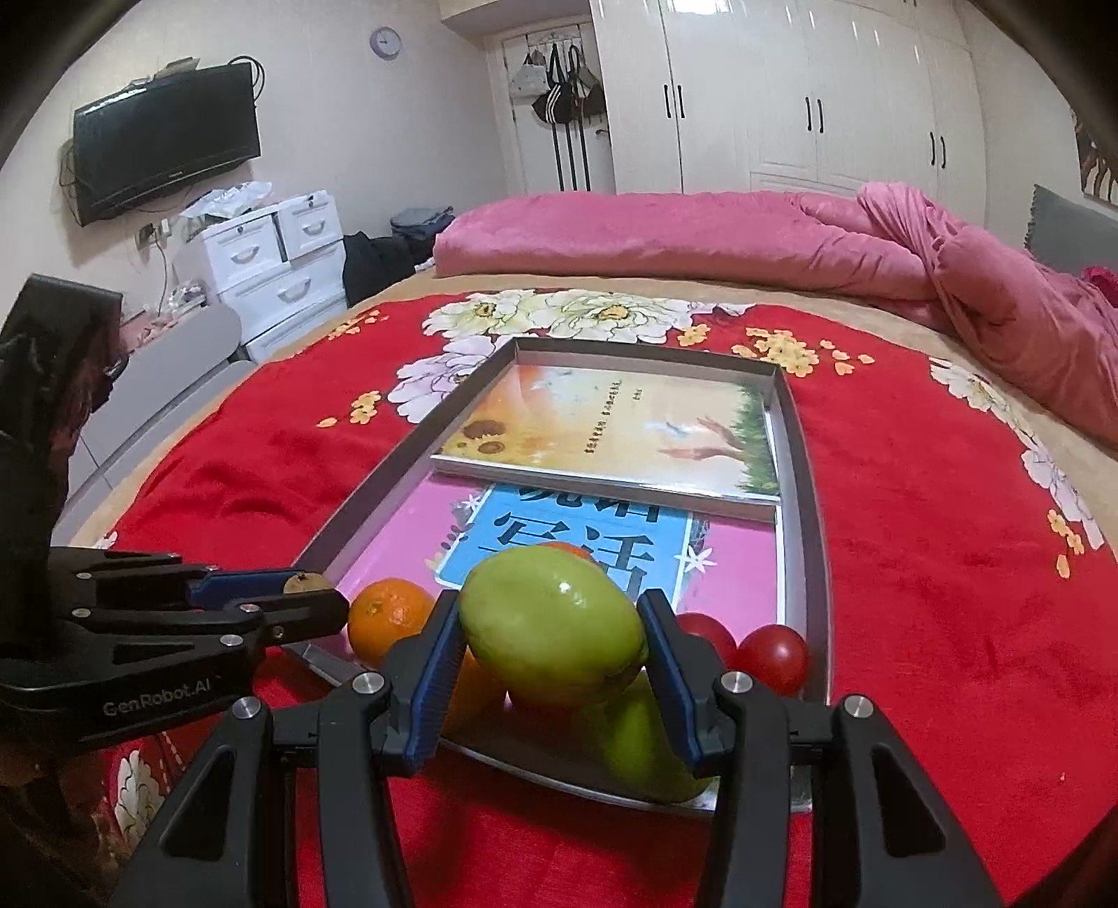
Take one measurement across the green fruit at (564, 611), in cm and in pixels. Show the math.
Real size ≈ 3.6 cm
Edge pixels: (499, 678), (604, 572)
Size in the image = √((604 − 499)² + (678 − 572)²) = 149 px
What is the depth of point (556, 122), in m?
2.318
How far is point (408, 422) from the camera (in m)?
0.309
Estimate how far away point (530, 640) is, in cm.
9.2
